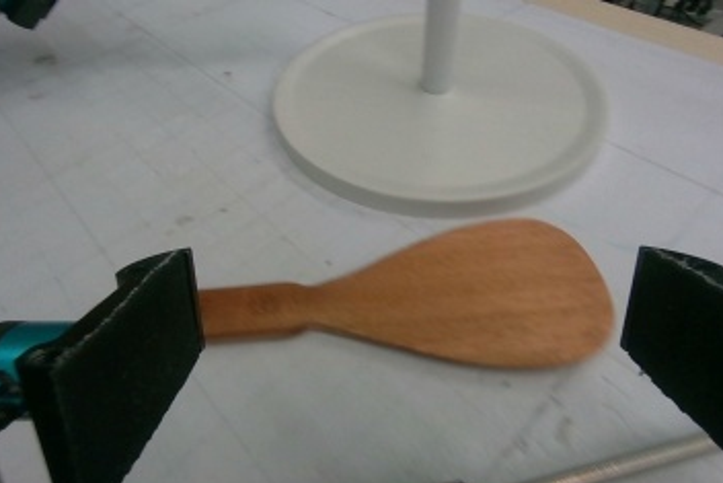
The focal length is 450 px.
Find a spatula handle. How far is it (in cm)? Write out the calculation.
Position in the image: (247, 313)
Endpoints: (254, 287), (258, 338)
Span in pixels = √((258 − 254)² + (338 − 287)²) = 51 px
Physical span ≈ 2.3 cm
Depth = focal length × physical span ÷ span in pixels = 450 × 2.3 ÷ 51 = 20.3 cm
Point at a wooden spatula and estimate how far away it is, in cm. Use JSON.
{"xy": [489, 296], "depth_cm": 18.8}
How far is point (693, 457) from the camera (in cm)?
15.3
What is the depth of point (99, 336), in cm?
6.2
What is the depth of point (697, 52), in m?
0.321
